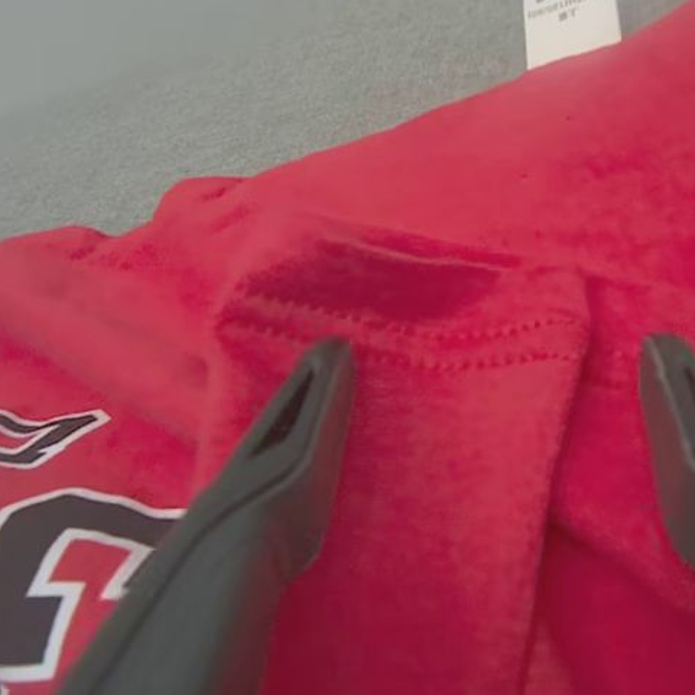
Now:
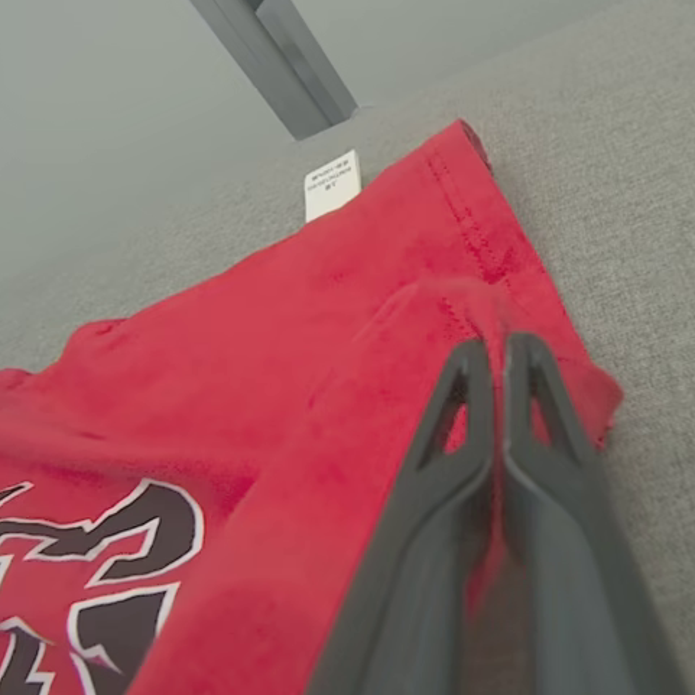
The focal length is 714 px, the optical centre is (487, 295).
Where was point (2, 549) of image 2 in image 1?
[67, 565]
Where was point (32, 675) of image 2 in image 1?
out of view
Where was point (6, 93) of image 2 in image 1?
out of view
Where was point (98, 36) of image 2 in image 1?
out of view
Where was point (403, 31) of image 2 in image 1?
out of view
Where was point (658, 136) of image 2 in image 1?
out of view
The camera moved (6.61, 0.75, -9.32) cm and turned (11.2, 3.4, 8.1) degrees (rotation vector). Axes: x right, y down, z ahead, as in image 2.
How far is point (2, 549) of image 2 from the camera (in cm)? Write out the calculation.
In image 1: (67, 565)
Lens distortion: too large to triangulate
Estimated depth ~ 20.0 cm
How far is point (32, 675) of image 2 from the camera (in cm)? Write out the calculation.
In image 1: out of view, so can't triangulate
Estimated depth ~ 19.0 cm
